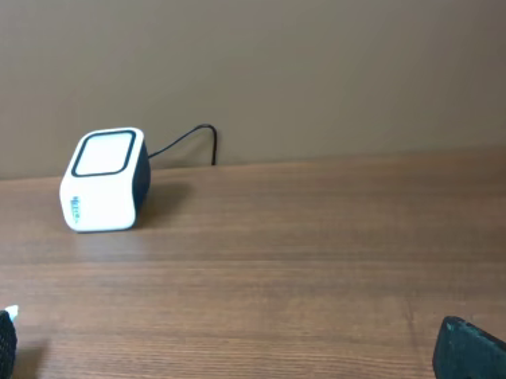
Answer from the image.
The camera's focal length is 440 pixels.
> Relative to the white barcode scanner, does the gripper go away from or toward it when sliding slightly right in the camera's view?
Away from.
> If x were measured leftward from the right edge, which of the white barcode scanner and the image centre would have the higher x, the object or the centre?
The object.
